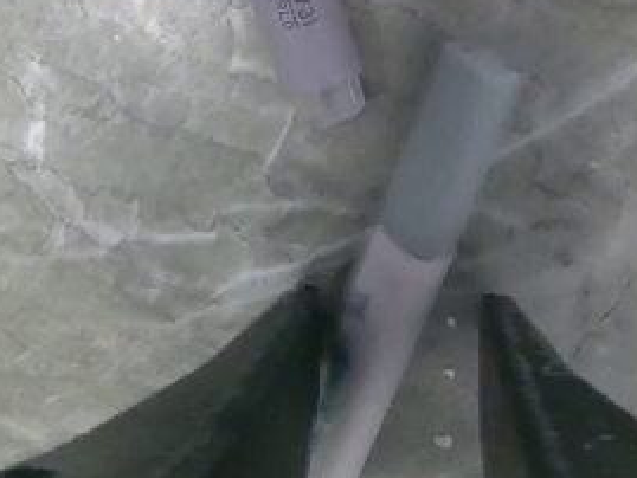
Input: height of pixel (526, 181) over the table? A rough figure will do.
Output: 0mm.
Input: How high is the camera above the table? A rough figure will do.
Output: 127mm.
